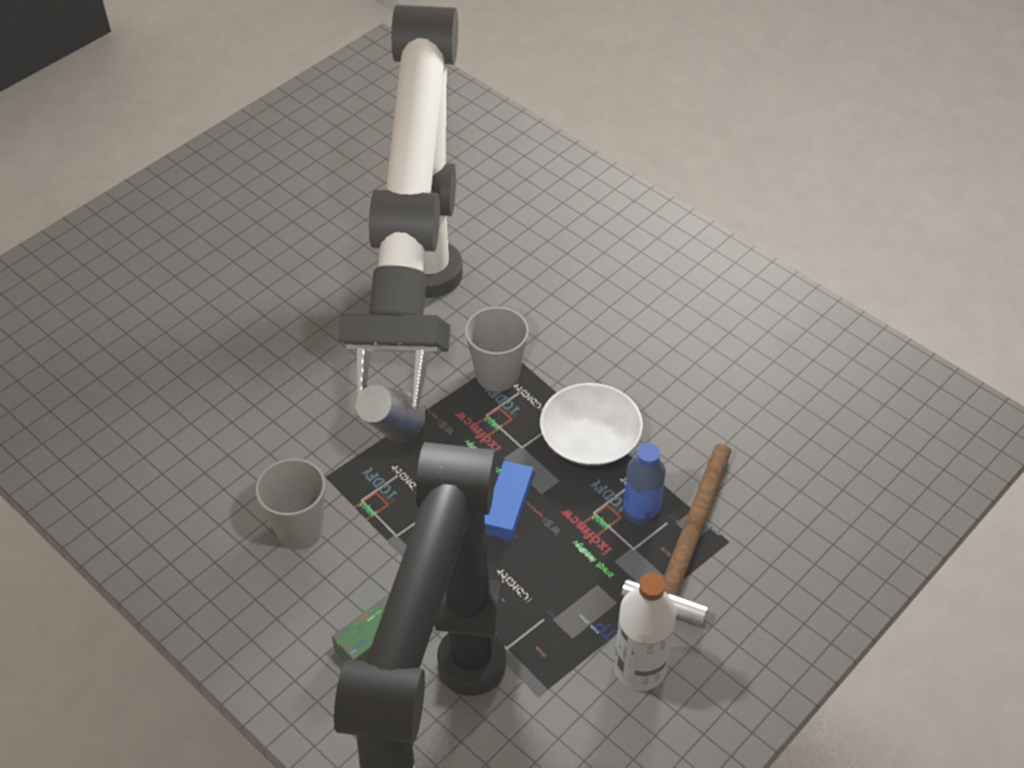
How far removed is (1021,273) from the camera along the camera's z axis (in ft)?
10.578

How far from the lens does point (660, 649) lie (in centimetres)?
164.7

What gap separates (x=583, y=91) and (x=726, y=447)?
1.931 m

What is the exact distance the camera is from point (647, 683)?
170.7 centimetres

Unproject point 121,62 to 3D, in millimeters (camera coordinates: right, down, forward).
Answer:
(-1062, -875, 3734)

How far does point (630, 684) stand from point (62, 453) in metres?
0.871

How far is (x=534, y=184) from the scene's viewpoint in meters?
2.316

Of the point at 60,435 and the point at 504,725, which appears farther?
the point at 60,435

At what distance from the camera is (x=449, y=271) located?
2138 millimetres

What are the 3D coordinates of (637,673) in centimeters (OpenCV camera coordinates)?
(15.4, 35.6, 168.8)

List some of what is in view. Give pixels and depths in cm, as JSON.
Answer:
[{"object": "bottle", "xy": [644, 634], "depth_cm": 161.3}, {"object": "cup", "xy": [497, 337], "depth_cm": 203.6}]

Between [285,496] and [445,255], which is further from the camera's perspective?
[445,255]

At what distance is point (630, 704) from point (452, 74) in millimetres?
1275

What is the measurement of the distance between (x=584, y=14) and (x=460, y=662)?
2598mm

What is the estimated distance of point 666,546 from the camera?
1.856 m

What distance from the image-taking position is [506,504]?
186.9 cm

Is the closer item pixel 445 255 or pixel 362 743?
pixel 362 743

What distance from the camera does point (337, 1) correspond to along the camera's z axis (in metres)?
3.911
